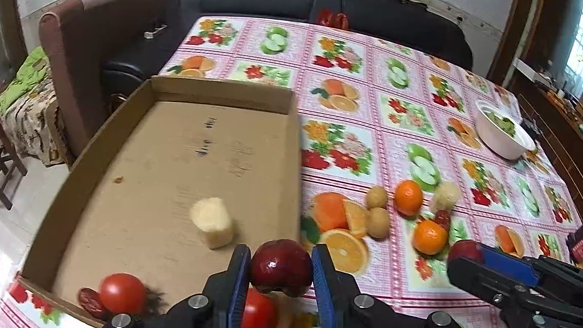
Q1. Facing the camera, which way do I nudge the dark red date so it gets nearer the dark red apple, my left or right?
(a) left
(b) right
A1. (a) left

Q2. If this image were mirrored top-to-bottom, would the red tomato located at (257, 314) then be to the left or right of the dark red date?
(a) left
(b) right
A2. (b) right

